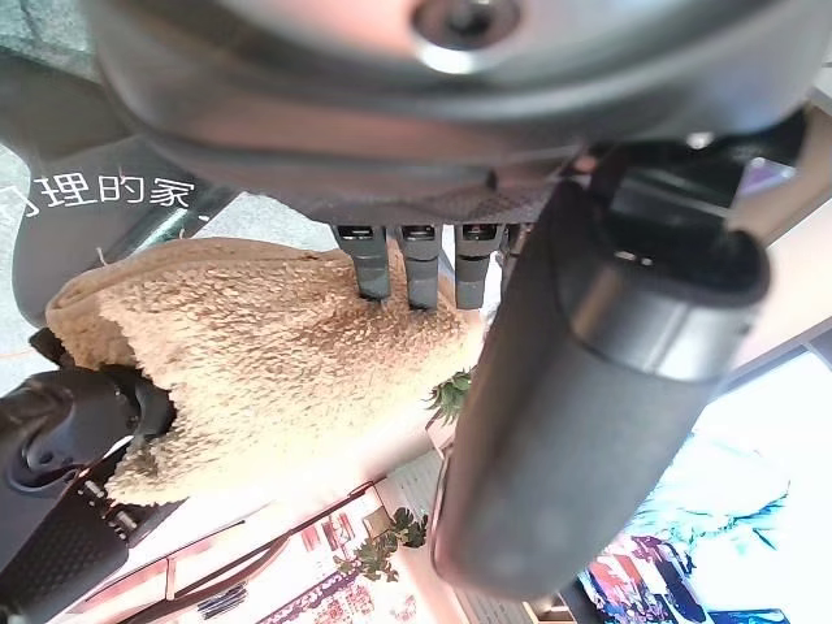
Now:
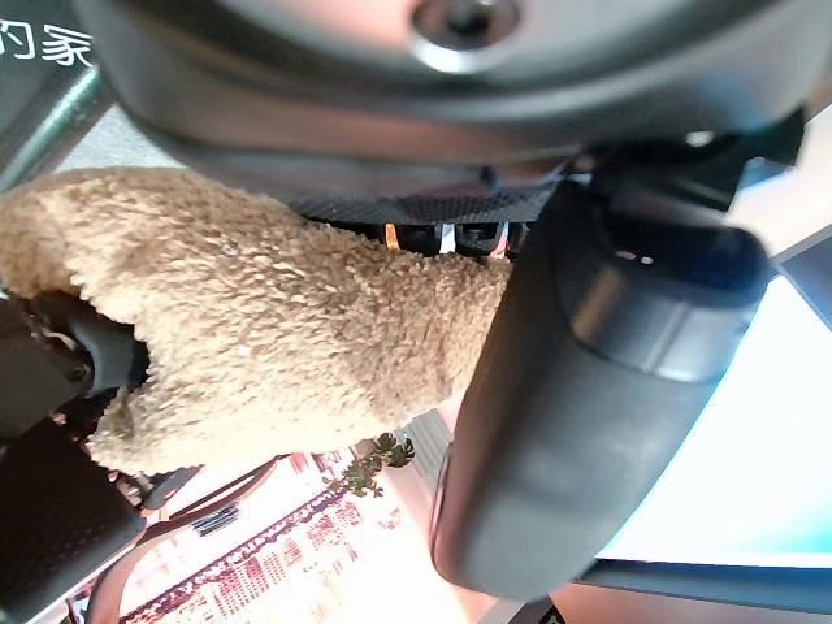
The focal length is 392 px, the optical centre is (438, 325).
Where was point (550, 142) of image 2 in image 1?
on the gripper
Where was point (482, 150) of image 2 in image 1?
on the gripper
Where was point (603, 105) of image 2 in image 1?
on the gripper
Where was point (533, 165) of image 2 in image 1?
on the gripper
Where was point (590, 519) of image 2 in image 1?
on the gripper
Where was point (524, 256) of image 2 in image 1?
on the gripper
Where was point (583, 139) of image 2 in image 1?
on the gripper
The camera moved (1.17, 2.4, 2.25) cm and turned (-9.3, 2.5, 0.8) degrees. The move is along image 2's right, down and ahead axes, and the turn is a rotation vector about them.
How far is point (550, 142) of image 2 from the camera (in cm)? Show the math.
Match in image 1: it moves with the camera, so can't triangulate
Depth: about 5.2 cm
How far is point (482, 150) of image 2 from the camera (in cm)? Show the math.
Match in image 1: it moves with the camera, so can't triangulate
Depth: about 5.4 cm
